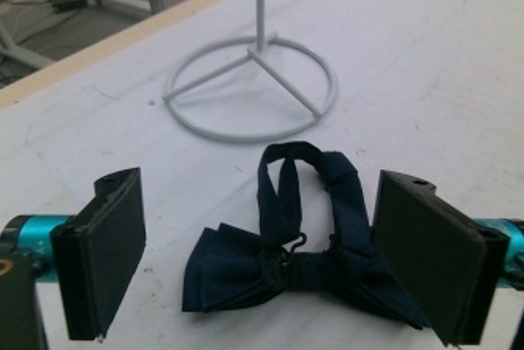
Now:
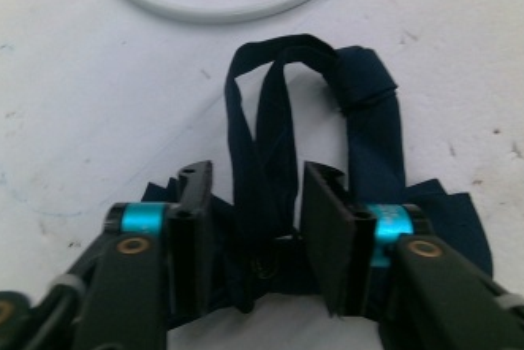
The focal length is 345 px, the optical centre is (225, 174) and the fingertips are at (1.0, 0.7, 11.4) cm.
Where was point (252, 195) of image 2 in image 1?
[274, 221]
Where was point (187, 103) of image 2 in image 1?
[228, 185]
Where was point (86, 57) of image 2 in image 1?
[160, 159]
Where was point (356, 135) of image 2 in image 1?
[337, 197]
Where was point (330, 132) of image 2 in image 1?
[321, 200]
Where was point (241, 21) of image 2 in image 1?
[260, 141]
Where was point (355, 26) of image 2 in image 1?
[328, 145]
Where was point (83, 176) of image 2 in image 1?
[156, 227]
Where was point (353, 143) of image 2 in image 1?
[335, 202]
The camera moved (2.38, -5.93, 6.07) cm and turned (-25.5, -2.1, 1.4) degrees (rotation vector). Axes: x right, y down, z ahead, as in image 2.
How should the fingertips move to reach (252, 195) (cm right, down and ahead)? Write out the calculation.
Match in image 1: (274, 221)
Lens distortion: small
With the camera's turn undone = (274, 221) rotated by (25.5, 2.1, -1.4) degrees = (289, 62)
Disparity in y = 62 - 195 = -133 px
Pixels from centre = 62 - 174 = -112 px
Depth = (focal length × move down - pixels from centre × move ahead) / disparity = (345 × (-5.93) - (-112) × 6.07) / (-133) = (-2045.85 - (-679.84)) / (-133) = -1366.01 / (-133) = 10.3 cm
Right of the camera = (x - centre x) × depth / focal length = (252 - 225) × 10.3 / 345 = 0.8 cm
Down from the camera = (y - centre y) × depth / focal length = (195 - 174) × 10.3 / 345 = 0.6 cm
Offset = (right, down, depth) - fingertips = (0.8, 0.6, 10.3) - (1.0, 0.7, 11.4) = (-0.2, -0.1, -1.1) cm
Would closing now pinch that exact spot? yes
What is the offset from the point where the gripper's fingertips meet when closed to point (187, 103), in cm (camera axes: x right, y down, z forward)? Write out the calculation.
Match in image 1: (228, 185)
Lens distortion: small
With the camera's turn undone = (228, 185) rotated by (25.5, 2.1, -1.4) degrees = (240, 22)
Disparity in y = 22 - 103 = -81 px
Pixels from centre = 22 - 174 = -152 px
Depth = (focal length × move down - pixels from centre × move ahead) / disparity = (345 × (-5.93) - (-152) × 6.07) / (-81) = (-2045.85 - (-922.64)) / (-81) = -1123.21 / (-81) = 13.9 cm
Right of the camera = (x - centre x) × depth / focal length = (187 - 225) × 13.9 / 345 = -1.5 cm
Down from the camera = (y - centre y) × depth / focal length = (103 - 174) × 13.9 / 345 = -2.9 cm
Offset = (right, down, depth) - fingertips = (-1.5, -2.9, 13.9) - (1.0, 0.7, 11.4) = (-2.5, -3.6, 2.5) cm
Would closing now pinch that exact spot? no
